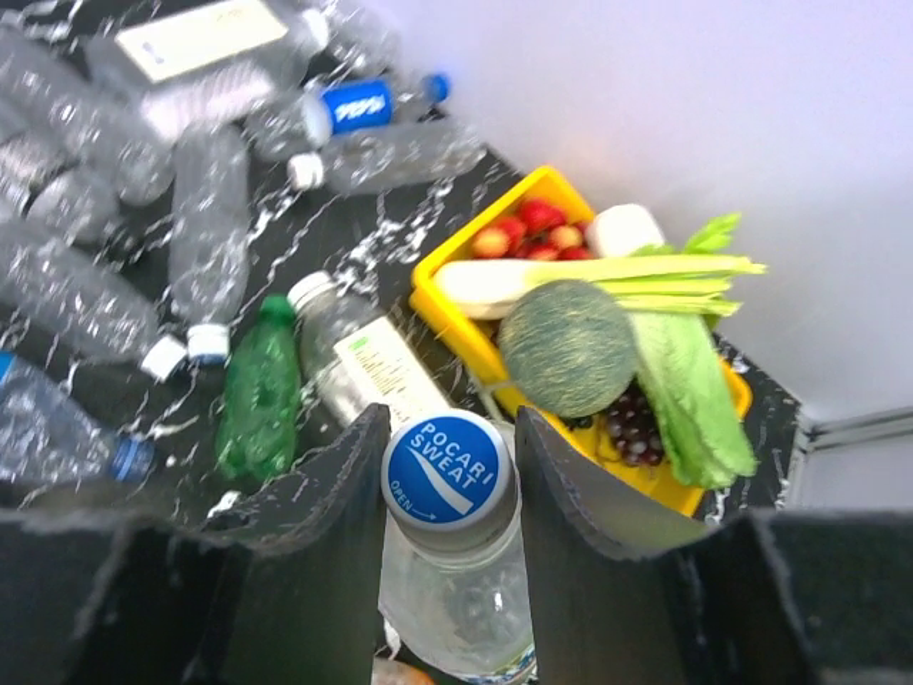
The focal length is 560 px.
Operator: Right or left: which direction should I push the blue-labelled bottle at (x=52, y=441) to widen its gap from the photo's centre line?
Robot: Left
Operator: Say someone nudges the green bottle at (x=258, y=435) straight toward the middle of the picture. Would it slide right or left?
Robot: Right
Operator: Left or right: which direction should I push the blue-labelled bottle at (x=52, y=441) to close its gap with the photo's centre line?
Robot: Right
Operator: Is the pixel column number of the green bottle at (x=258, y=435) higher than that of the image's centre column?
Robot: No
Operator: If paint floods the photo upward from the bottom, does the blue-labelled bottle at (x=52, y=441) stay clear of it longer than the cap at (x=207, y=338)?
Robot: No
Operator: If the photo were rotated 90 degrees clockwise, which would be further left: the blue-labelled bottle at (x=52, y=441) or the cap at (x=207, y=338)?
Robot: The blue-labelled bottle
